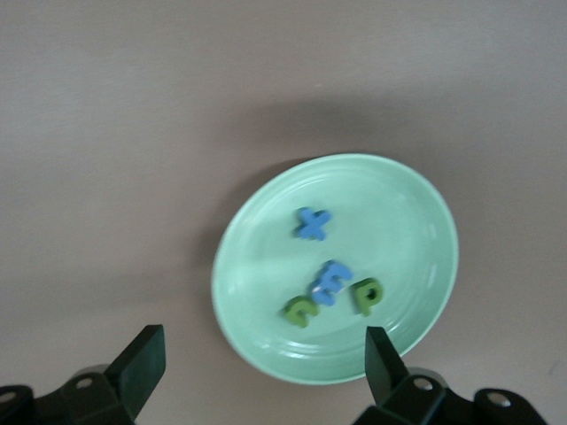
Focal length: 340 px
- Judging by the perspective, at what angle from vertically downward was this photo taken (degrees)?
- about 19 deg
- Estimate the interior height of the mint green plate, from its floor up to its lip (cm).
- about 2.5 cm
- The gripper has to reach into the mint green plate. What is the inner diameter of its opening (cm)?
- about 19.2 cm
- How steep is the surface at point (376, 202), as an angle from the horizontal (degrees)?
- about 7 deg
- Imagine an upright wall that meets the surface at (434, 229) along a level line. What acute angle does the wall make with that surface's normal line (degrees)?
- about 56 deg
